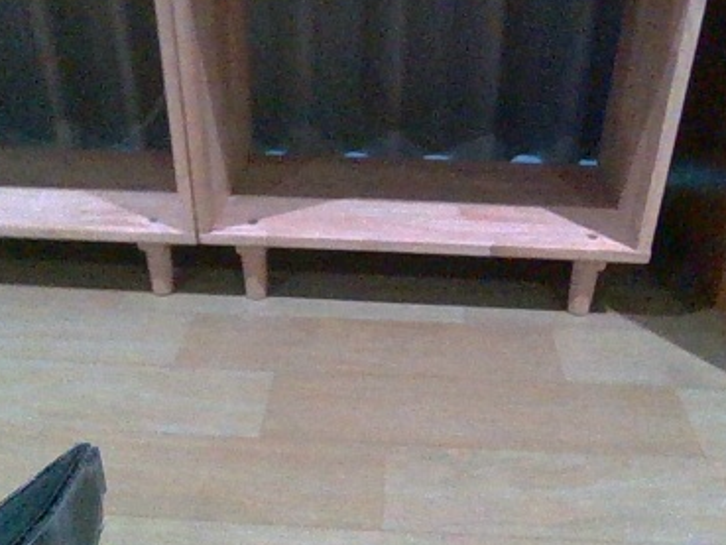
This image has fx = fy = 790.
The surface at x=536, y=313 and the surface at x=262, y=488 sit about 48.2 cm from each other.
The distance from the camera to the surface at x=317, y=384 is 96.4 cm.
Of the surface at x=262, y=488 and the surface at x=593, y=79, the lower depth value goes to the surface at x=262, y=488.
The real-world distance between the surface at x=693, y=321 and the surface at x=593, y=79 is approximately 41.8 cm.
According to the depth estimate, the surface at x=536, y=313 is 110.1 cm from the camera.
